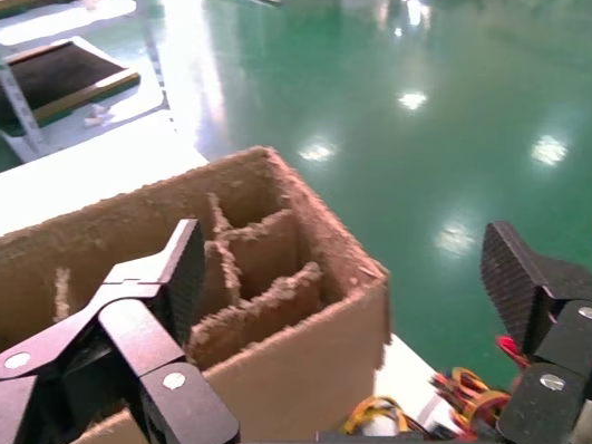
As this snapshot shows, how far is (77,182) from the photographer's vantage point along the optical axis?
1083mm

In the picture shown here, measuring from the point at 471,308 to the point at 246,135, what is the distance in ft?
4.812

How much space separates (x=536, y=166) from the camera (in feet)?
7.414

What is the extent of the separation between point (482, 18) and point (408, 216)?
7.744 feet

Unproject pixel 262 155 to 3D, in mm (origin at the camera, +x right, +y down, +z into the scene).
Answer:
(-42, -84, 614)

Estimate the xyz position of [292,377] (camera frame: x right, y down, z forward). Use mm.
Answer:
(-3, 140, 441)

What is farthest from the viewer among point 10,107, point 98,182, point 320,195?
point 320,195

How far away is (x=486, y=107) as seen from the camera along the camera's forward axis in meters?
2.674

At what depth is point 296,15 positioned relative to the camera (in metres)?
3.837

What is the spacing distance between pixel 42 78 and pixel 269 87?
4.318 feet

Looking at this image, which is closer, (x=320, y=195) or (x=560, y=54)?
(x=320, y=195)

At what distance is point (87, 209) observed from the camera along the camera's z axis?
1.802 ft

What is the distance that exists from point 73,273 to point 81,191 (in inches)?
21.38

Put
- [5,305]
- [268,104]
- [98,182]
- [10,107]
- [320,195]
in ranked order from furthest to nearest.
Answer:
[268,104], [320,195], [10,107], [98,182], [5,305]

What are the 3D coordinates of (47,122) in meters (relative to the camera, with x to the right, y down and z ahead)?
(-0.924, -0.372, 1.821)

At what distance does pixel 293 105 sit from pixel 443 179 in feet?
3.330

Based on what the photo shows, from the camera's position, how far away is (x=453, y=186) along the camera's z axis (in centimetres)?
218.5

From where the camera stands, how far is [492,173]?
224.1 centimetres

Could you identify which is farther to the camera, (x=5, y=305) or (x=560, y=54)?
(x=560, y=54)

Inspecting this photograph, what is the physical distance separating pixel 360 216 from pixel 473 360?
0.763m

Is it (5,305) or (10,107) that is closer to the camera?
(5,305)

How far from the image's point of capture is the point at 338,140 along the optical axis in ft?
8.228

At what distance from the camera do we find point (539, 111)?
103.11 inches
